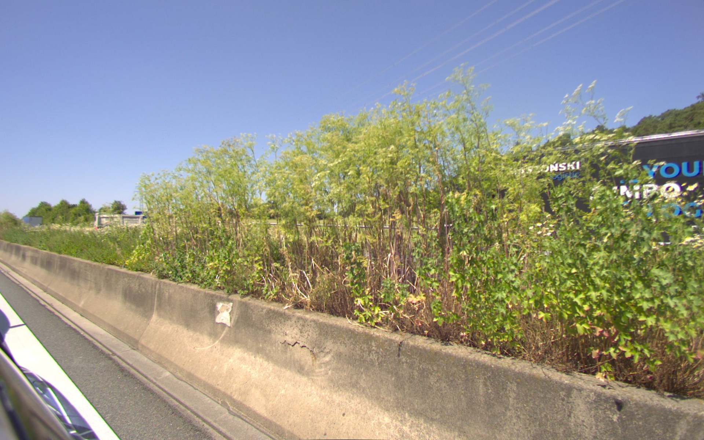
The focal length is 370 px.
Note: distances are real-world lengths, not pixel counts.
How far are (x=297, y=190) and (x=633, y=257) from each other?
235cm

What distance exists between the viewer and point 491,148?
7.95 feet

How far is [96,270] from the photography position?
6.44m

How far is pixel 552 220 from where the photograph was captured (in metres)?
2.15

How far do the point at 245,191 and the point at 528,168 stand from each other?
3212 mm

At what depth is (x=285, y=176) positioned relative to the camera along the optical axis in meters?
3.32

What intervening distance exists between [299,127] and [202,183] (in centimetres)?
148

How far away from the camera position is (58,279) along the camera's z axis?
27.1 feet

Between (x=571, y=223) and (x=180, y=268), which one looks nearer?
(x=571, y=223)

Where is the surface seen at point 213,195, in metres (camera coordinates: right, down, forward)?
(-1.54, -0.26, 4.24)

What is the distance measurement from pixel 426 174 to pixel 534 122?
2.49 ft

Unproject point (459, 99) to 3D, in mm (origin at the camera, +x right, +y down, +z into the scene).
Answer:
(716, -728, 2309)

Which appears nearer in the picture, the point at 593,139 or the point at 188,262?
the point at 593,139

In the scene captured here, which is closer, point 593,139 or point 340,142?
point 593,139

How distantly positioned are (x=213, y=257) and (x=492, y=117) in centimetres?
299

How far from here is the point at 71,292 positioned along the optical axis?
7.14m

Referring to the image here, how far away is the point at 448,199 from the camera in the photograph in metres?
2.93

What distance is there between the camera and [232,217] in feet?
13.7

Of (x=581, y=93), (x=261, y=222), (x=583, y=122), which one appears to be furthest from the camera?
(x=261, y=222)

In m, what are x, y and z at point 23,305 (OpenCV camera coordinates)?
(-6.11, 1.59, 6.91)

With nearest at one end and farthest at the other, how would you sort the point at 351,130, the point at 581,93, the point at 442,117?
the point at 581,93 < the point at 442,117 < the point at 351,130

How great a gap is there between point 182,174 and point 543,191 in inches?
180

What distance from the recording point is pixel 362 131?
3660mm
